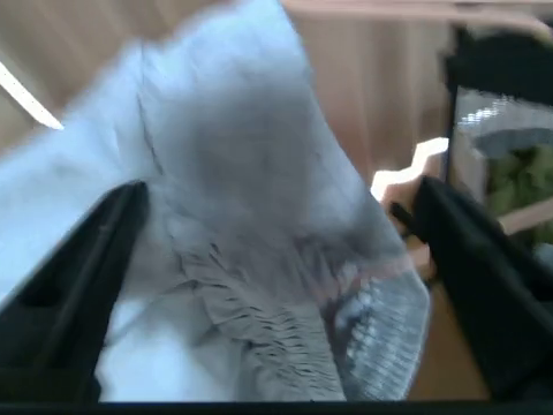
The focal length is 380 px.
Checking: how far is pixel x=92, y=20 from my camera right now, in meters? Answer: Close to 0.478 meters.
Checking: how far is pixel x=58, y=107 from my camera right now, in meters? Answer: Close to 0.523 meters.
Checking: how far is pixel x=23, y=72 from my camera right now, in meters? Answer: Close to 0.472 meters.
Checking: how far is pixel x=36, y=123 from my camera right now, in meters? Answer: Close to 0.519 meters.
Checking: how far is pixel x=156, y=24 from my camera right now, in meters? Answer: Close to 0.524 meters.
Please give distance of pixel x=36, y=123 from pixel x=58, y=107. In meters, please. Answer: 0.039 meters
